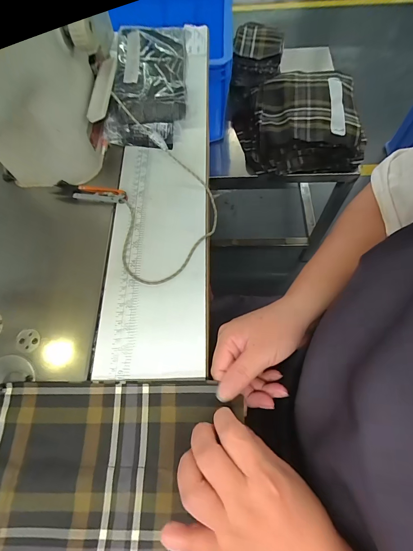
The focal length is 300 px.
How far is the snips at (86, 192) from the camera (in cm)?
39.5
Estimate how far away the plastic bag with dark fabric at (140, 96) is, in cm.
42.2
